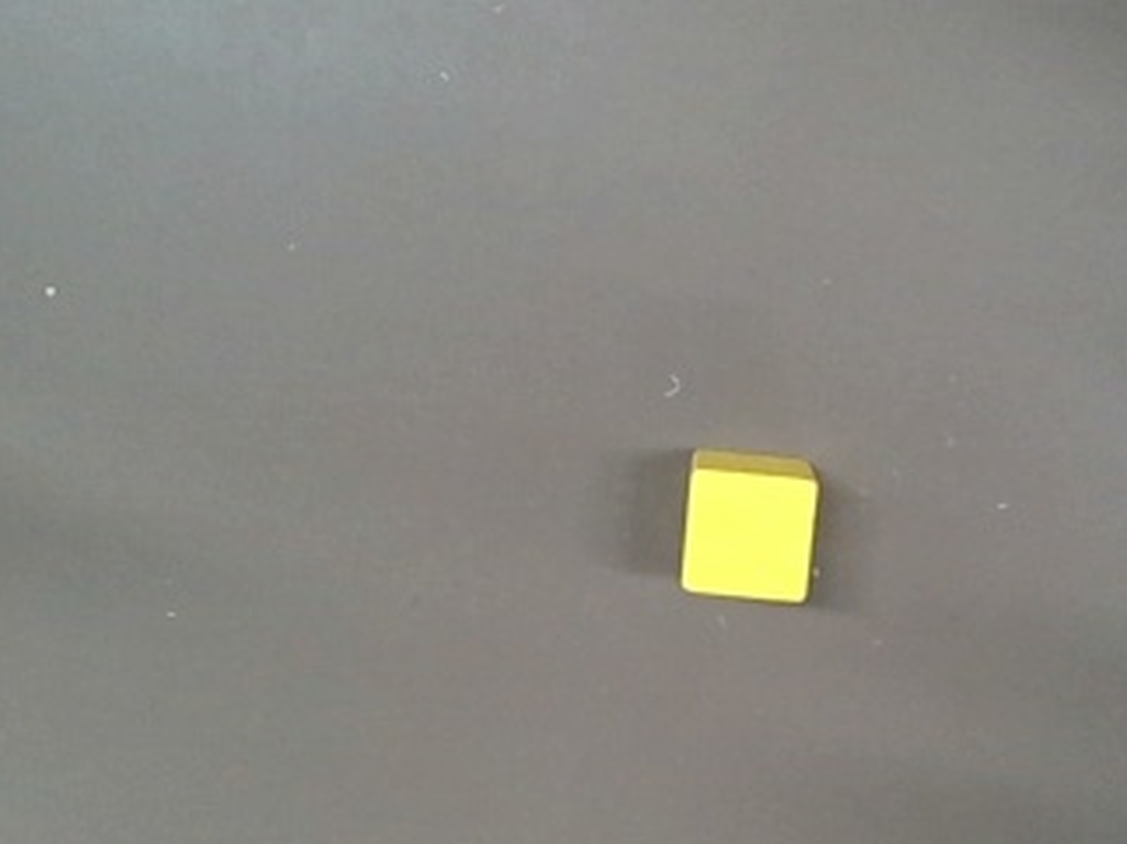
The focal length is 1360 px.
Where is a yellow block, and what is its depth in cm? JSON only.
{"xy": [754, 502], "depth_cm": 53.0}
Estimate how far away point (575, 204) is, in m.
0.562
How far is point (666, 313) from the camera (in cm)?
56.9
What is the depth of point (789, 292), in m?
0.566
